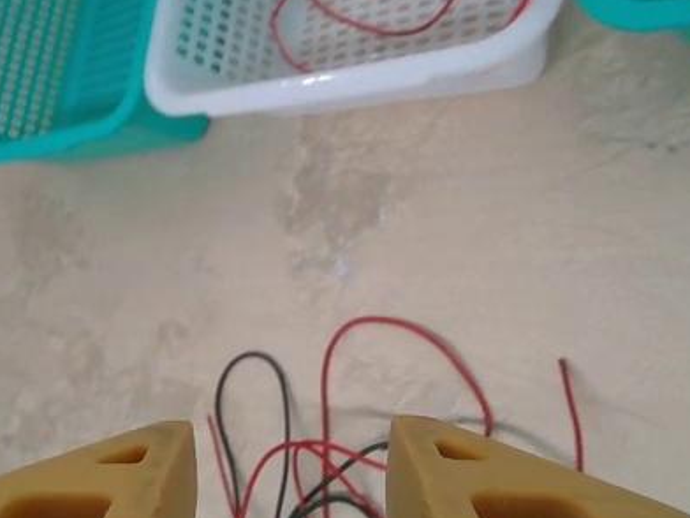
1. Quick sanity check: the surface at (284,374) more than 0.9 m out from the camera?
no
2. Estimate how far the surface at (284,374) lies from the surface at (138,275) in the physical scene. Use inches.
around 6.6 in
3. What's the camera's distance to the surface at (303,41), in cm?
around 50.6 cm
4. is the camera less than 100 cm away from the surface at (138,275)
yes
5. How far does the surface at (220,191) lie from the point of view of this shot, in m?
around 0.523 m
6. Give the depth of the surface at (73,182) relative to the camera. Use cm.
around 62.4 cm
